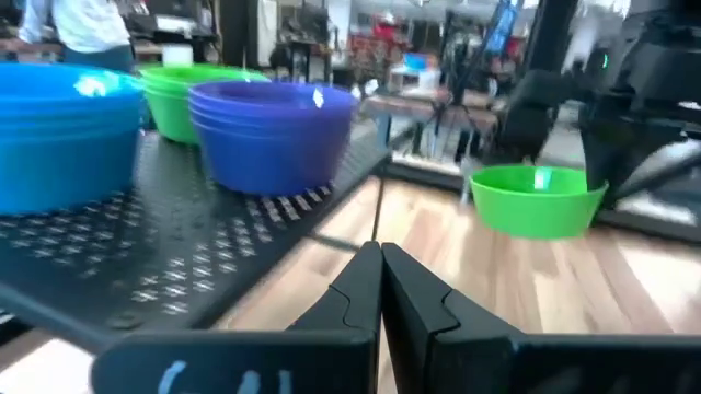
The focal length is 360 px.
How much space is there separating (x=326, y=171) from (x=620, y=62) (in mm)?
262

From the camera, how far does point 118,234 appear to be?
19.0 centimetres

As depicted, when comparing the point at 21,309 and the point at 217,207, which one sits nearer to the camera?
the point at 21,309

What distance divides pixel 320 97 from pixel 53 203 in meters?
0.195

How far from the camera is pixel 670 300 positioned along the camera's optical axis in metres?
0.421

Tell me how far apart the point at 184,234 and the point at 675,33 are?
37.7 cm

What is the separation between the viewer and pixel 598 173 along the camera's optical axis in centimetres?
32.3

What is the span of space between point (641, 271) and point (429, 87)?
1552 mm

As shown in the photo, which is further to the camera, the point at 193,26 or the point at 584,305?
the point at 193,26

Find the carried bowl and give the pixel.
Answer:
(536,197)

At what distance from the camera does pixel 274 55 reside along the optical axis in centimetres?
429.3

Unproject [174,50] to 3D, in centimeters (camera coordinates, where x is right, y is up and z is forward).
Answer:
(-191.6, 161.0, 378.5)

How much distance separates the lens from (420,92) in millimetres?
1782

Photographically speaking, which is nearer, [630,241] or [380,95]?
[630,241]

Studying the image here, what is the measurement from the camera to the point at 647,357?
36mm

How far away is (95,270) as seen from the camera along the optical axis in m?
0.162

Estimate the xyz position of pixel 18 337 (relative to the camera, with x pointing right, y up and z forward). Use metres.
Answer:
(-0.274, -0.112, 0.288)

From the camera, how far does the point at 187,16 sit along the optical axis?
3748 mm
